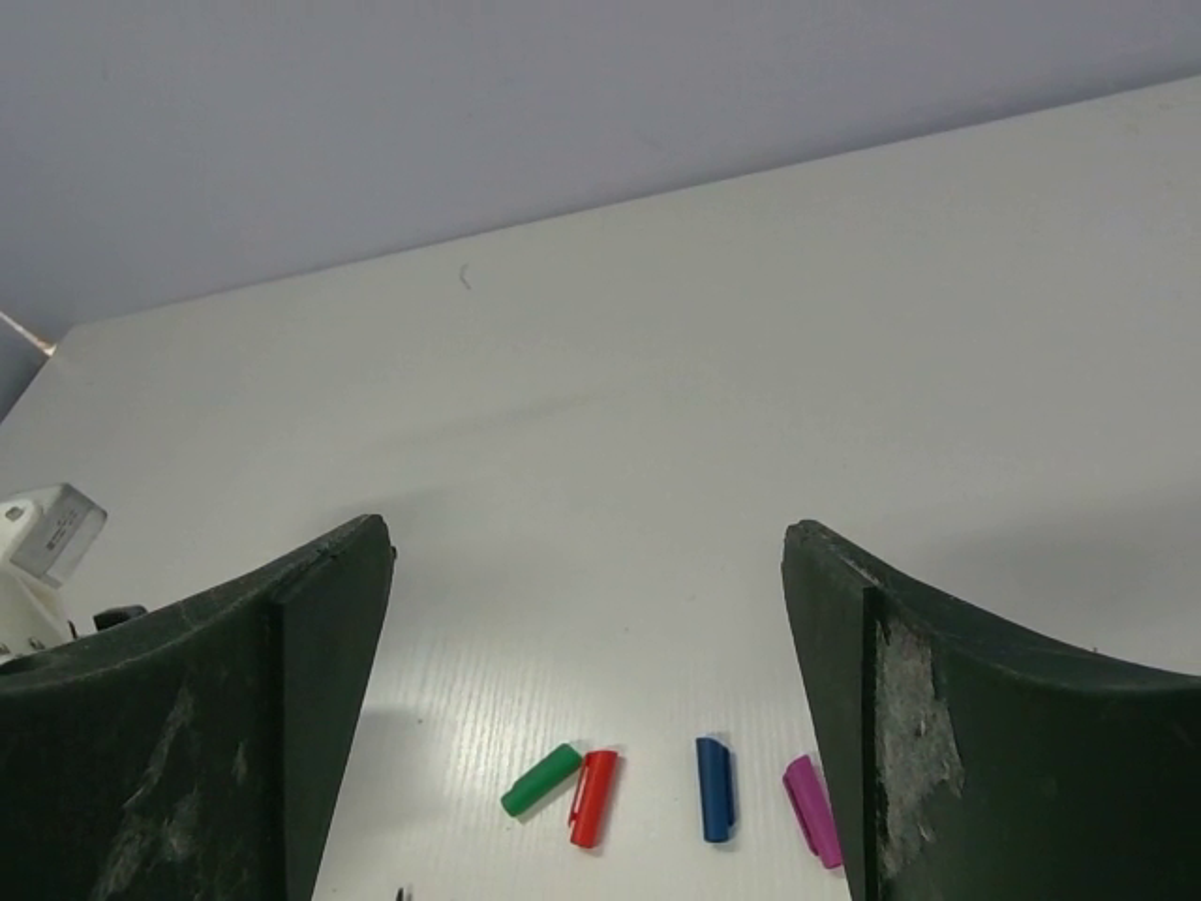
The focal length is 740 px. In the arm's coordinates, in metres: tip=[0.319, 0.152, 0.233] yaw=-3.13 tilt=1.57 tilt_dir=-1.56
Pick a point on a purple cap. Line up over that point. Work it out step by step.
Purple cap: pixel (802, 783)
Going straight down, the gripper lands at: (769, 799)
Gap right in the picture ≈ 0.015 m
Gap up in the picture ≈ 0.003 m
Picture right, in the arm's axes = (cos(yaw), sin(yaw)) = (cos(-3.13), sin(-3.13)) = (-1.000, -0.012)
Picture up, in the arm's axes = (-sin(yaw), cos(yaw)) = (0.012, -1.000)
Move = gap right × picture right + gap up × picture up = 0.015 × (-1.000, -0.012) + 0.003 × (0.012, -1.000) = (-0.015, -0.003) m
New position = tip + move = (0.319, 0.152) + (-0.015, -0.003) = (0.304, 0.149) m
Length of the move = √((-0.015)² + (-0.003)²) = 0.015 m
Lined up before the move (within 0.02 m)? 0.015 < 0.02, so yes
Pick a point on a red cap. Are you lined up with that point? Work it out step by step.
Red cap: pixel (593, 787)
Going straight down, the gripper lands at: (769, 799)
Gap right in the picture ≈ -0.076 m
Gap up in the picture ≈ 0.008 m
Picture right, in the arm's axes = (cos(yaw), sin(yaw)) = (cos(-3.13), sin(-3.13)) = (-1.000, -0.012)
Picture up, in the arm's axes = (-sin(yaw), cos(yaw)) = (0.012, -1.000)
Move = gap right × picture right + gap up × picture up = -0.076 × (-1.000, -0.012) + 0.008 × (0.012, -1.000) = (0.076, -0.007) m
New position = tip + move = (0.319, 0.152) + (0.076, -0.007) = (0.395, 0.145) m
Length of the move = √(0.076² + (-0.007)²) = 0.076 m
Lined up (within 0.02 m)? 0.076 ≥ 0.02, so no
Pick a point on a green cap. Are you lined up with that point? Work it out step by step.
Green cap: pixel (565, 759)
Going straight down, the gripper lands at: (769, 799)
Gap right in the picture ≈ -0.090 m
Gap up in the picture ≈ 0.022 m
Picture right, in the arm's axes = (cos(yaw), sin(yaw)) = (cos(-3.13), sin(-3.13)) = (-1.000, -0.012)
Picture up, in the arm's axes = (-sin(yaw), cos(yaw)) = (0.012, -1.000)
Move = gap right × picture right + gap up × picture up = -0.090 × (-1.000, -0.012) + 0.022 × (0.012, -1.000) = (0.090, -0.021) m
New position = tip + move = (0.319, 0.152) + (0.090, -0.021) = (0.409, 0.131) m
Length of the move = √(0.090² + (-0.021)²) = 0.092 m
Lined up (within 0.02 m)? 0.092 ≥ 0.02, so no
